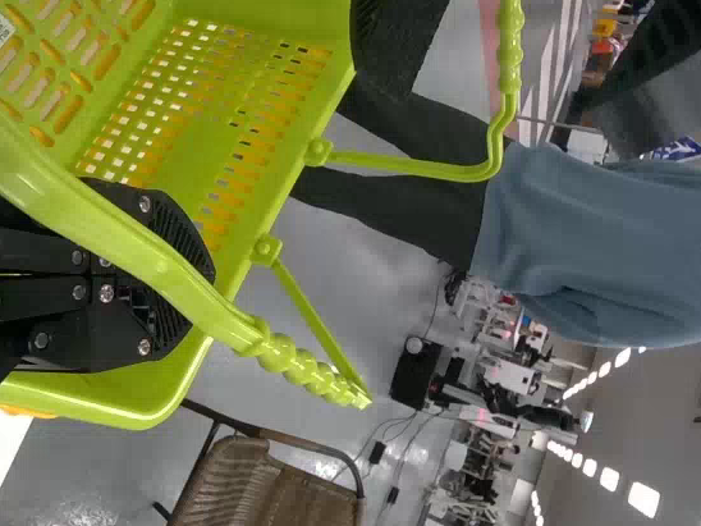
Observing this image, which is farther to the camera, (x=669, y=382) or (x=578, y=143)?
(x=578, y=143)

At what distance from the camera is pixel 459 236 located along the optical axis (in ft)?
4.524

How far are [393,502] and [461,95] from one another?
4663mm

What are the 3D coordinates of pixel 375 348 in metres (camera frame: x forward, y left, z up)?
(3.692, -0.183, -0.631)

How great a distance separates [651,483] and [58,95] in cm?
666.8

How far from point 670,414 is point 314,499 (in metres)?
5.504

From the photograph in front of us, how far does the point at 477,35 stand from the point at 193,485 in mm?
3587

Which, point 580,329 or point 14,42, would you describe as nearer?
point 14,42

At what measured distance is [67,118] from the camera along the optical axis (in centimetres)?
38.9

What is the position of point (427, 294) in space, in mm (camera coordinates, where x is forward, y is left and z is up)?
(4648, -714, -298)

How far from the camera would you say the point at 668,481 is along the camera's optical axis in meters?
5.014

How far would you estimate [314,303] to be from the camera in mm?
2580

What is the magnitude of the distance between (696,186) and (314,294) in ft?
5.629

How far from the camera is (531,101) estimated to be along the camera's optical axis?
19.993ft

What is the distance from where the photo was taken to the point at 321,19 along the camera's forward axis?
15.53 inches

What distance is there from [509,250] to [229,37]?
1.039 m

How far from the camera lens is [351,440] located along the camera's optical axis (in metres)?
3.798

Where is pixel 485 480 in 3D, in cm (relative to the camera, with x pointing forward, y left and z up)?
(842.4, -229.2, -371.3)

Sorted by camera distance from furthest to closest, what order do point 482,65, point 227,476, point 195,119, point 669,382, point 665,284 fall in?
1. point 669,382
2. point 482,65
3. point 227,476
4. point 665,284
5. point 195,119

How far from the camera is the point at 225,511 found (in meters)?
1.494

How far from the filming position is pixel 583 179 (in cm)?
128.8

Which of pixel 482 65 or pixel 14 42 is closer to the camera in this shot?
pixel 14 42

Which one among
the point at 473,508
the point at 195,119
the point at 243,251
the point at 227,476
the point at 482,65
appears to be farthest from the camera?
the point at 473,508
